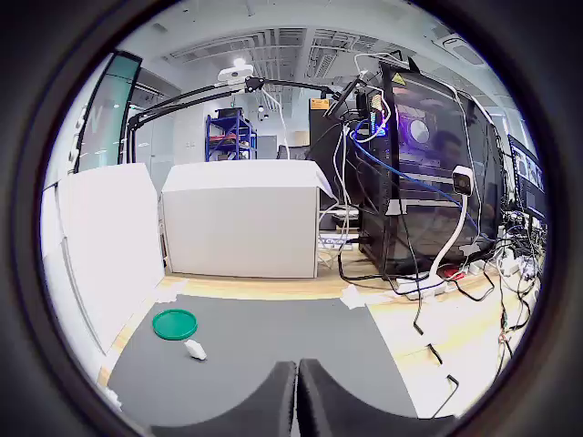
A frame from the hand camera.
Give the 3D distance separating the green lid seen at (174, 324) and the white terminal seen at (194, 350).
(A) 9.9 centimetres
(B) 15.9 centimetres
(A) 9.9 centimetres
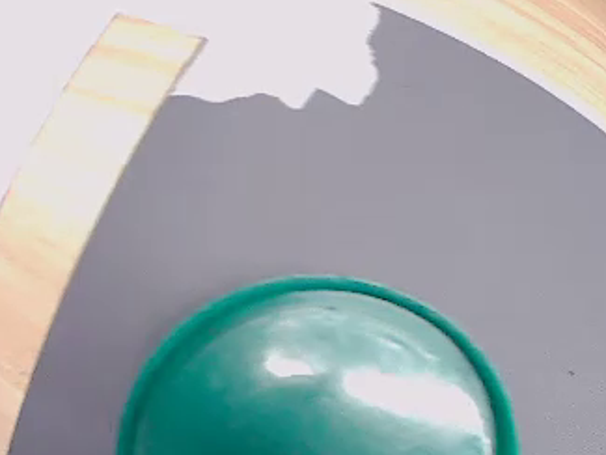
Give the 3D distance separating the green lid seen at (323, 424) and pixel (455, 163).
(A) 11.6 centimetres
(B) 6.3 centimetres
(B) 6.3 centimetres
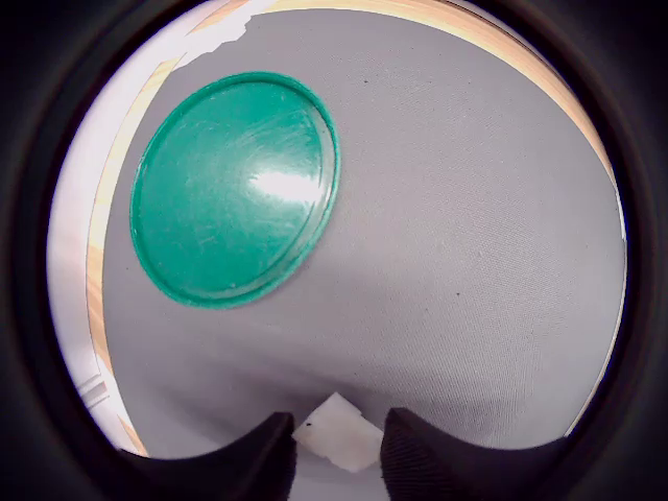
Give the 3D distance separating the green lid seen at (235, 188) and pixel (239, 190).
0.2 centimetres
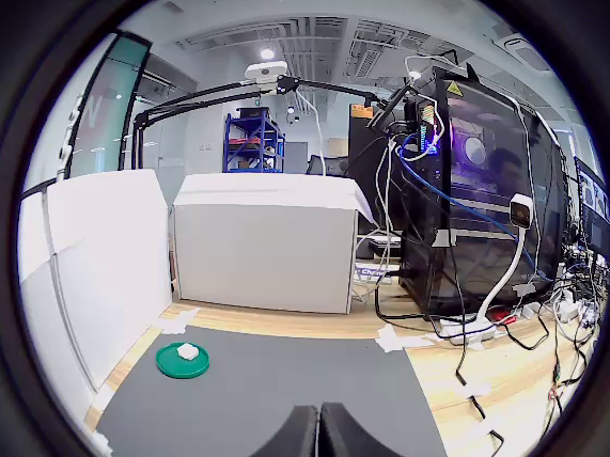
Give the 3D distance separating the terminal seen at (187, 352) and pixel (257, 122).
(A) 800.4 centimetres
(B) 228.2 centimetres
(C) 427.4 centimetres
(C) 427.4 centimetres
